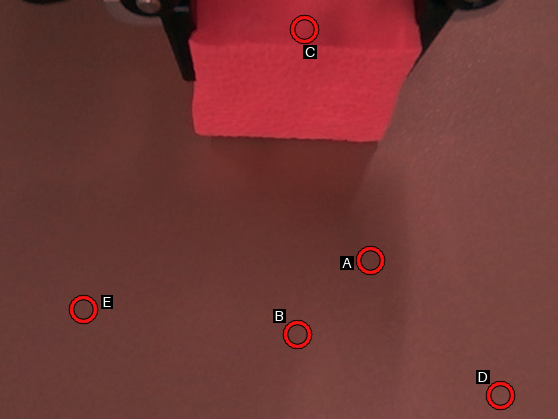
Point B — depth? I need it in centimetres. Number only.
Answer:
17.0
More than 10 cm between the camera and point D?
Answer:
yep
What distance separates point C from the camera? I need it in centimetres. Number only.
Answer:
13.0
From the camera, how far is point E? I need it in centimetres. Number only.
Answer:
17.3
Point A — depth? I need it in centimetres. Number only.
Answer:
17.7
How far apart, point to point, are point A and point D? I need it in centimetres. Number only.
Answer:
5.6
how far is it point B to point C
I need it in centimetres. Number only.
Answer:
8.9
